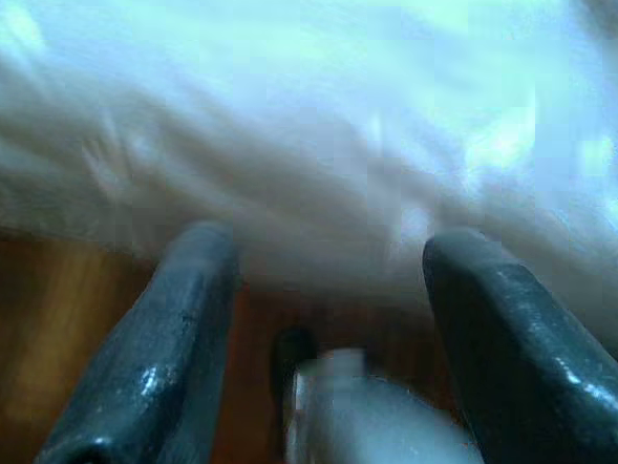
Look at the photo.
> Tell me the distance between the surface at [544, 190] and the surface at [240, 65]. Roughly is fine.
approx. 20 centimetres
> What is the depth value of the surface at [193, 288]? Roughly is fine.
approx. 7 centimetres
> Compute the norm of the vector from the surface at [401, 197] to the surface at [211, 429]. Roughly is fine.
approx. 20 centimetres
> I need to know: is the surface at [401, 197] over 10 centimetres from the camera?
yes
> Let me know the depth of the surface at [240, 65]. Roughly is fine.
approx. 25 centimetres
